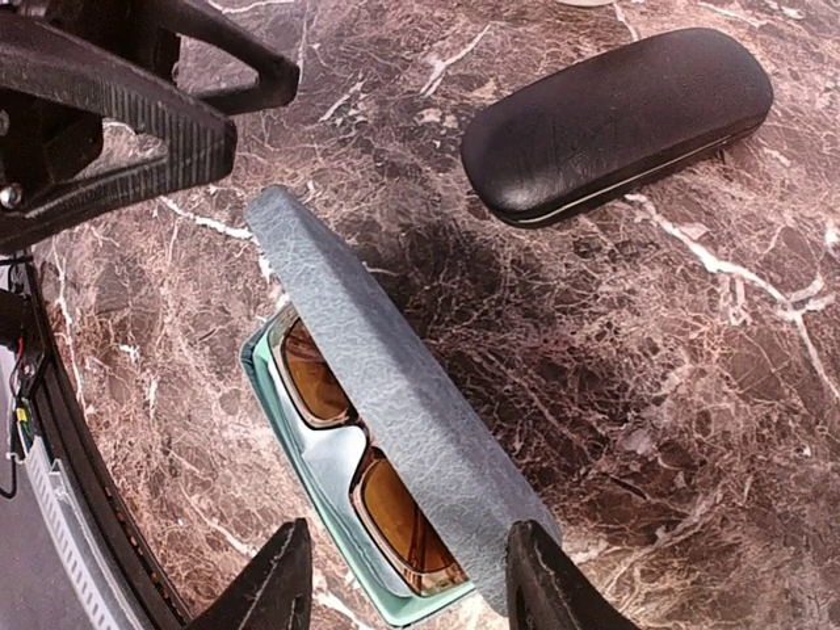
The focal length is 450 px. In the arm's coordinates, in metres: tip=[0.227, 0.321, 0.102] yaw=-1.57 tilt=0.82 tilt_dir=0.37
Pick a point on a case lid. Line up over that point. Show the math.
Case lid: pixel (462, 479)
Where the gripper would land: (431, 533)
Gap right in the image: about 0.009 m
Gap up in the image: about 0.015 m
Image right, in the arm's axes = (cos(yaw), sin(yaw)) = (cos(-1.57), sin(-1.57)) = (0.001, -1.000)
Image up, in the arm's axes = (-sin(yaw), cos(yaw)) = (1.000, 0.001)
Move = gap right * image right + gap up * image up = 0.009 * (0.001, -1.000) + 0.015 * (1.000, 0.001) = (0.015, -0.009) m
Target = tip + move = (0.227, 0.321) + (0.015, -0.009) = (0.242, 0.312) m
Distance to move = sqrt(0.015^2 + (-0.009)^2) = 0.017 m
Already lined up (within 0.02 m)? 0.017 < 0.02, so yes
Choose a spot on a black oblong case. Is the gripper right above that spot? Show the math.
Black oblong case: pixel (601, 127)
Where the gripper would land: (431, 533)
Gap right in the image: about 0.065 m
Gap up in the image: about 0.145 m
Image right, in the arm's axes = (cos(yaw), sin(yaw)) = (cos(-1.57), sin(-1.57)) = (0.001, -1.000)
Image up, in the arm's axes = (-sin(yaw), cos(yaw)) = (1.000, 0.001)
Move = gap right * image right + gap up * image up = 0.065 * (0.001, -1.000) + 0.145 * (1.000, 0.001) = (0.145, -0.065) m
Target = tip + move = (0.227, 0.321) + (0.145, -0.065) = (0.372, 0.256) m
Distance to move = sqrt(0.145^2 + (-0.065)^2) = 0.159 m
Lined up (within 0.02 m)? 0.159 >= 0.02, so no
